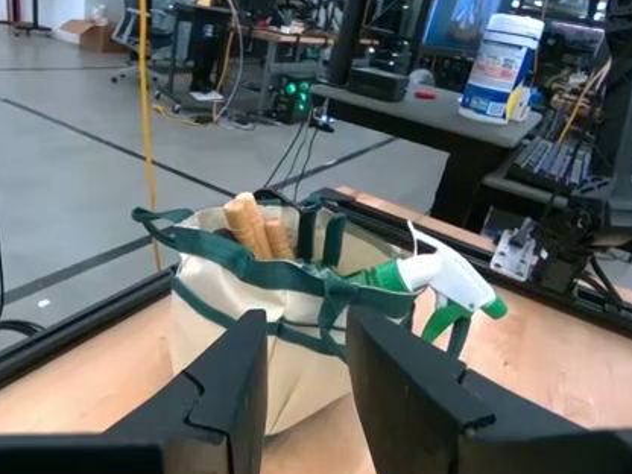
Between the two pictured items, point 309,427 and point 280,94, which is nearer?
point 309,427

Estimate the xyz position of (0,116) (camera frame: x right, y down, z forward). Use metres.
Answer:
(-2.273, -0.875, 3.290)

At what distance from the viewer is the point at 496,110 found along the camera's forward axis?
108.6 cm

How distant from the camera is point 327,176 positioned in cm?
350.2

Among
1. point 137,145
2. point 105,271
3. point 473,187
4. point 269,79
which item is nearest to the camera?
point 473,187

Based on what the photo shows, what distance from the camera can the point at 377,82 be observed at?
110.9cm

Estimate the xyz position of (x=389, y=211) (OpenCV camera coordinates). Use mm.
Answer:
(125, -44, 879)

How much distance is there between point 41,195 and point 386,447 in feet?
9.023

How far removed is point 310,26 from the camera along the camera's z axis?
4947 mm

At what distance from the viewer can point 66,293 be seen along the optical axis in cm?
176.5

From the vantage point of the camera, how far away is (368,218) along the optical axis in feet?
2.694

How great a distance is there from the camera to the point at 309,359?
341 mm

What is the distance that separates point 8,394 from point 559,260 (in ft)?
2.202

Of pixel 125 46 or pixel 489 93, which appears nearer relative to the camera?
pixel 489 93

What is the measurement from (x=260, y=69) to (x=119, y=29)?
1.658 metres

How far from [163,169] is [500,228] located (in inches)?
98.21

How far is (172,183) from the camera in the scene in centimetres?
295.5
